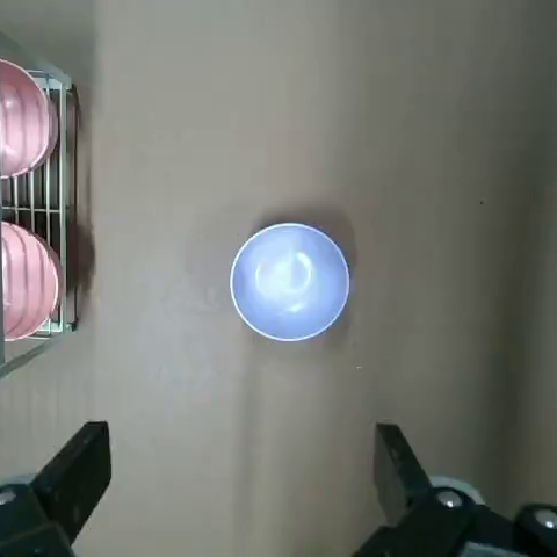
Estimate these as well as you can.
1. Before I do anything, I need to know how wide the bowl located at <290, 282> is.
around 13.9cm
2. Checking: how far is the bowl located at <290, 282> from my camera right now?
around 55.4cm
